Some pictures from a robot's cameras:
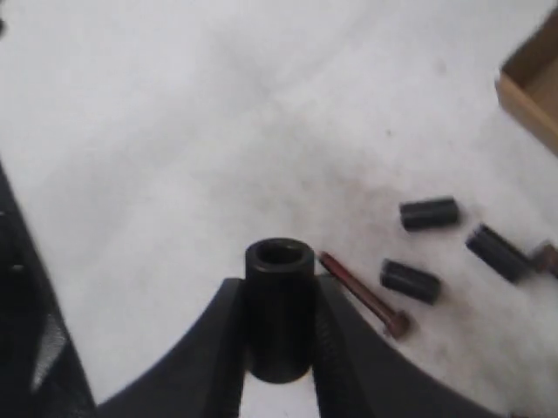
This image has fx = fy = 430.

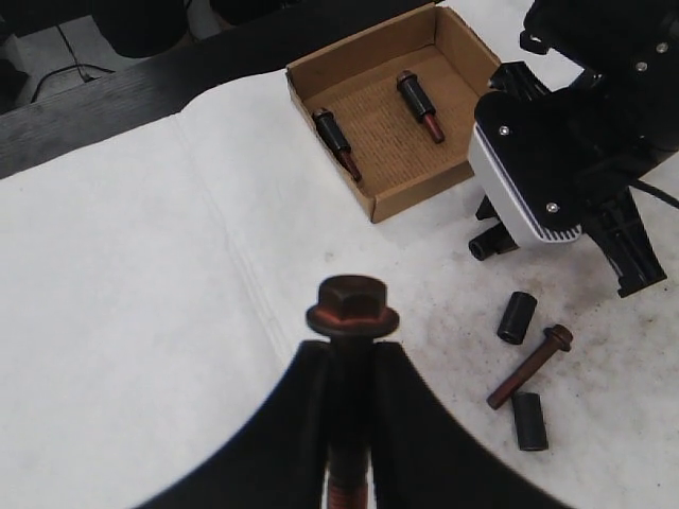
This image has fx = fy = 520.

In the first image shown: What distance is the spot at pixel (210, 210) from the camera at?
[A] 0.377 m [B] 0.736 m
A
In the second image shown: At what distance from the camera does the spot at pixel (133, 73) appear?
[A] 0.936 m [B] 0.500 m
B
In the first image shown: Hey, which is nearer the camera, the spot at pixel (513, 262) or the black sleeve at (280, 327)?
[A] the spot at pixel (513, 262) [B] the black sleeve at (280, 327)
B
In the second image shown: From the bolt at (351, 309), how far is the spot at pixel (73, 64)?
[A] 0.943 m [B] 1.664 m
B
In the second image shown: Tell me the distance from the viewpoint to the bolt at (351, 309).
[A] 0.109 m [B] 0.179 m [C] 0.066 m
A
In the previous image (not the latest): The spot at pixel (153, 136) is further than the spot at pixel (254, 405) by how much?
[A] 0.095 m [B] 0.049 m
A
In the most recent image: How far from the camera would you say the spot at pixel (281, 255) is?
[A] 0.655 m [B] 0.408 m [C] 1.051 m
B
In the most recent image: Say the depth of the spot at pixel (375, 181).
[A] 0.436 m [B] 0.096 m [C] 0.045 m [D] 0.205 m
A
